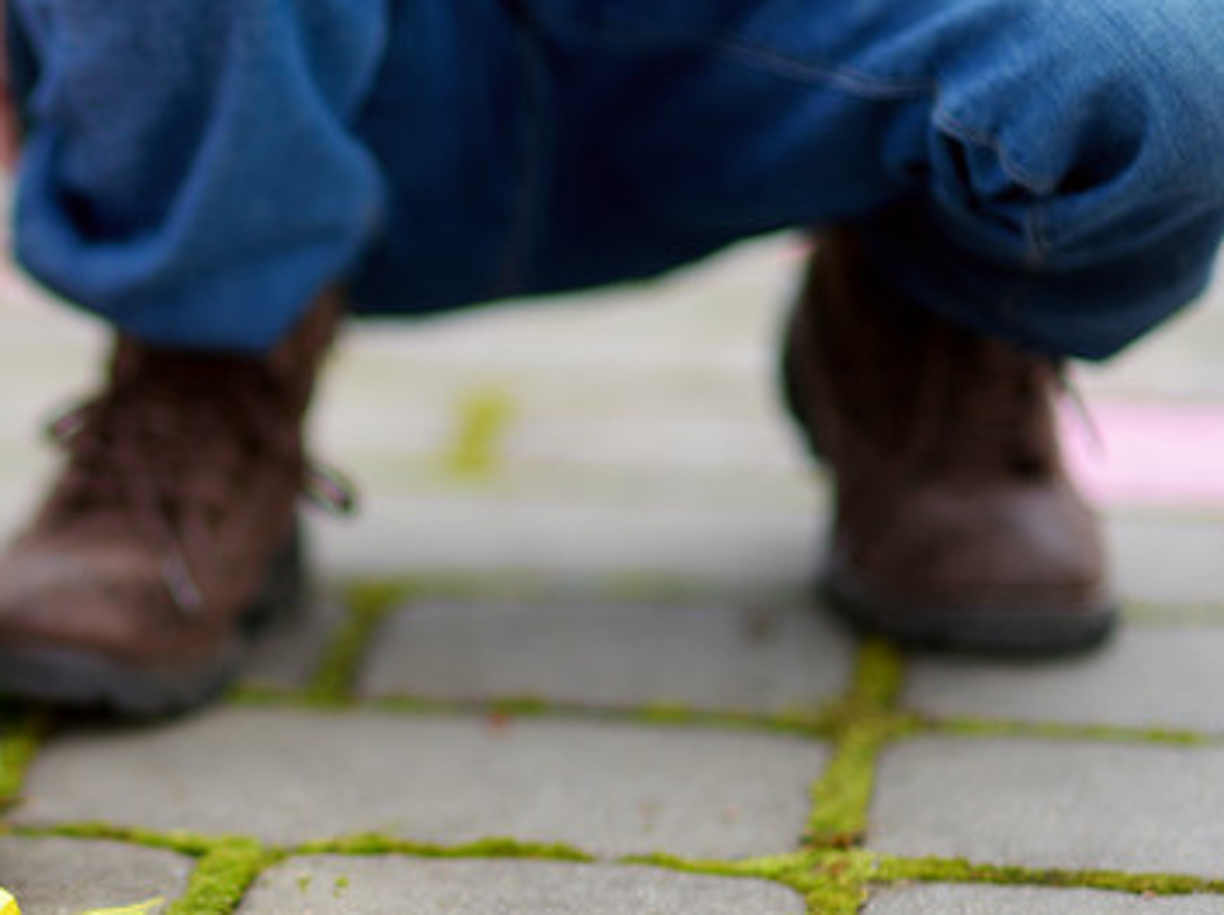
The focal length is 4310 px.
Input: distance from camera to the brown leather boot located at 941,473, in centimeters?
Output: approx. 133.6 centimeters
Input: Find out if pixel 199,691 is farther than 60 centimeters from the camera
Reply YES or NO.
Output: YES
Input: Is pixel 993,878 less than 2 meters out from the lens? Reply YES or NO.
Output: YES
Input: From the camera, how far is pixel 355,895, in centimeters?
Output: approx. 113.2 centimeters
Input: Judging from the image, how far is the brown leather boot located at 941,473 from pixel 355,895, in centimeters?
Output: approx. 30.6 centimeters
